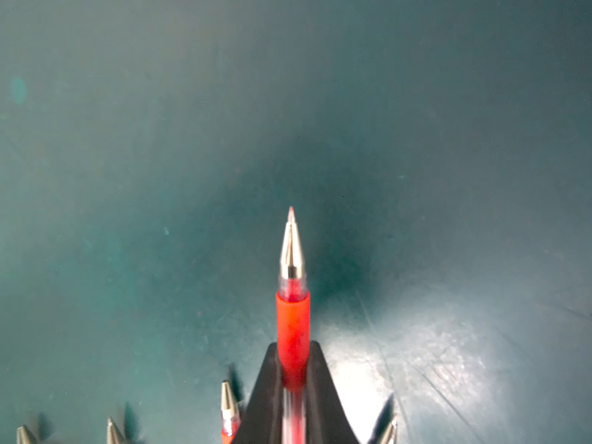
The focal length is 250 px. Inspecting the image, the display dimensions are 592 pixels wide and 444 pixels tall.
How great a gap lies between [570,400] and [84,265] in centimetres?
24.2

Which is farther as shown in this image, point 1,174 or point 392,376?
point 1,174

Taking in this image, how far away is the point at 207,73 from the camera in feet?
0.406

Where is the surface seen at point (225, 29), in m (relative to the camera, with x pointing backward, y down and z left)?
(-0.121, -0.089, 0.035)

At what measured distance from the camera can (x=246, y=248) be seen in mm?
125

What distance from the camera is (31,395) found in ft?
0.520

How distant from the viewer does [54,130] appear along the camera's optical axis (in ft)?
0.471

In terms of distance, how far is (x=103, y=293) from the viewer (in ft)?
0.472

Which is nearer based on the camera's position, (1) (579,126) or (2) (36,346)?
(1) (579,126)

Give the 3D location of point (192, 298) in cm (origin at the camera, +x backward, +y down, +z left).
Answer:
(-13.3, 3.8, 5.5)

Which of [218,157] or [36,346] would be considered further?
[36,346]

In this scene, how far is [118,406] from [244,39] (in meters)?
0.203

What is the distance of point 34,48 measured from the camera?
143 mm

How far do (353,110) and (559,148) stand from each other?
0.080 m

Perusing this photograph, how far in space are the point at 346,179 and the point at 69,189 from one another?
16.1 centimetres

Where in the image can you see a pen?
[292, 315]

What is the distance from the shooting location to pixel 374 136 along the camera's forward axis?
0.111 metres

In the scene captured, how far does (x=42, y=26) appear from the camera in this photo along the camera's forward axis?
14.1cm
